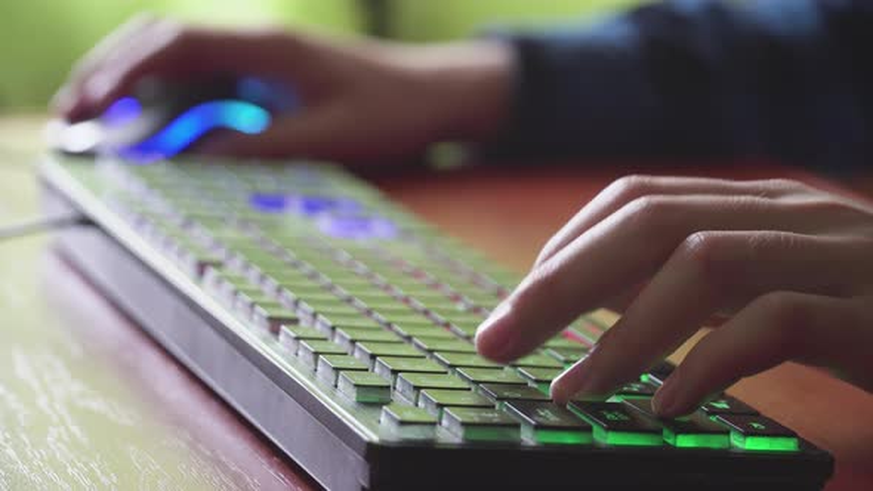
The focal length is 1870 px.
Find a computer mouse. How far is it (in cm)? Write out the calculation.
Pixel: (175, 116)
Edge pixels: (51, 142), (293, 95)
Span in the image = sqrt((293 - 51)**2 + (142 - 95)**2) = 247 px
True span ~ 11.5 cm
Distance from the camera = focal length * true span / span in the image = 1870 * 11.5 / 247 = 87.1 cm
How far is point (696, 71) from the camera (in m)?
0.979
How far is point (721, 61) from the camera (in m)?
0.980
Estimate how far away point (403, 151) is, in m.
0.955
